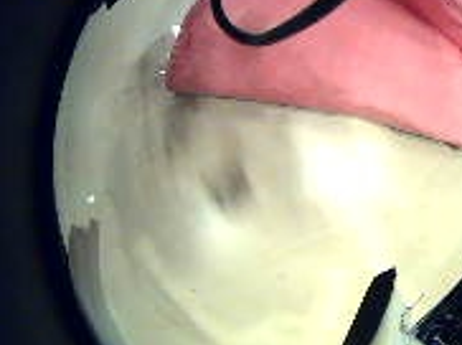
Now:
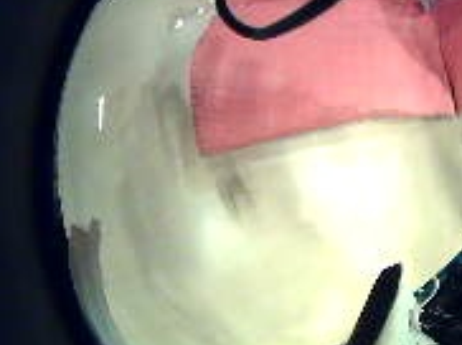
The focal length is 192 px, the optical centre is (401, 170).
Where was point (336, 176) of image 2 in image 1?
[354, 244]
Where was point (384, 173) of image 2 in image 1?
[399, 229]
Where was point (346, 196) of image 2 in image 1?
[365, 259]
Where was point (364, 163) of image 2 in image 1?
[380, 226]
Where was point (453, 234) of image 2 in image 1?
[460, 261]
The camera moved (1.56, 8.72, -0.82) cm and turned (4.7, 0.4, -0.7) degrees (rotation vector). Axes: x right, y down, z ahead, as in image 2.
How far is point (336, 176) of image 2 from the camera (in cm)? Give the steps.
Match in image 1: (354, 244)
Lens distortion: too large to triangulate
Estimated depth: about 19.2 cm
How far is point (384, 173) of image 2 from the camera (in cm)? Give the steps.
Match in image 1: (399, 229)
Lens distortion: small
Without the rotation = (399, 229) rotated by (-4.7, -0.4, 0.7) degrees = (397, 247)
Shift in y = 247 - 173 = 74 px
Pixels from centre = 247 - 170 = 77 px
Depth = (focal length * move down - pixels from centre * move ahead) / shift = (192 * 8.72 - 77 * (-0.82)) / 74 = (1674.24 - (-63.14)) / 74 = 1737.38 / 74 = 23.5 cm
